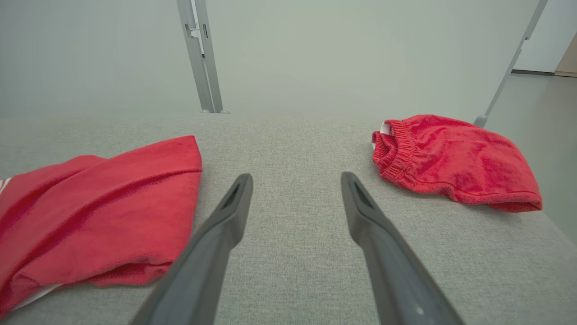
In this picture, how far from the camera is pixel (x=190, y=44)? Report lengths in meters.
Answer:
0.678 m
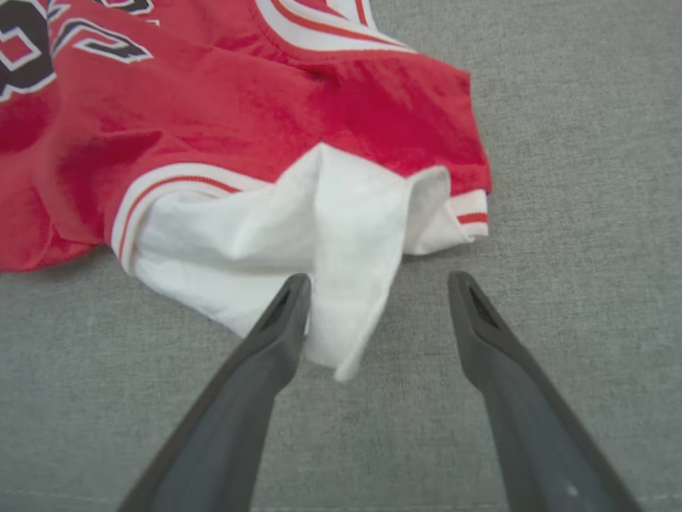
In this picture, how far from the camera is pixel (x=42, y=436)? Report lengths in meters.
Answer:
0.152 m
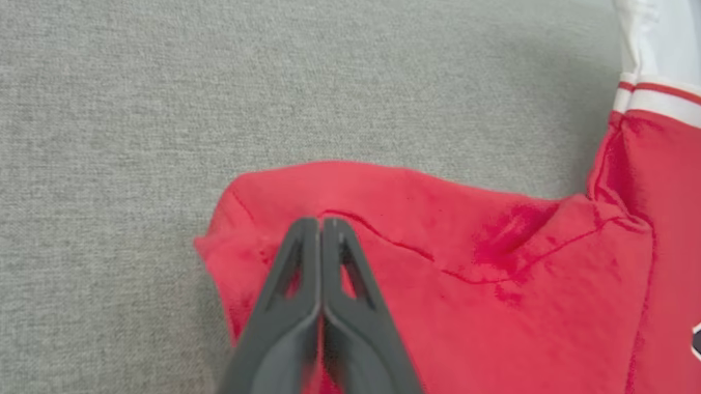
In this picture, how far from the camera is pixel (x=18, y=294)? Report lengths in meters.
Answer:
0.130 m
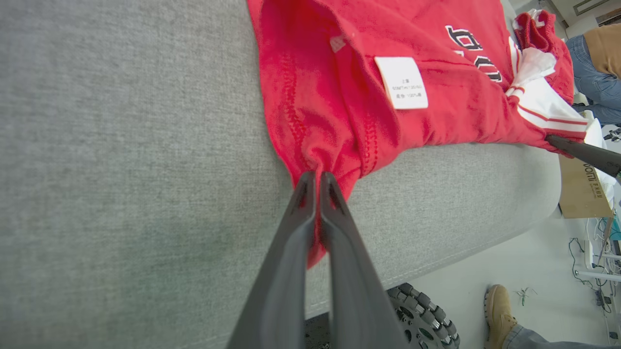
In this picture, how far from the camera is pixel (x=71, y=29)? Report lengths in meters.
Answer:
0.080 m
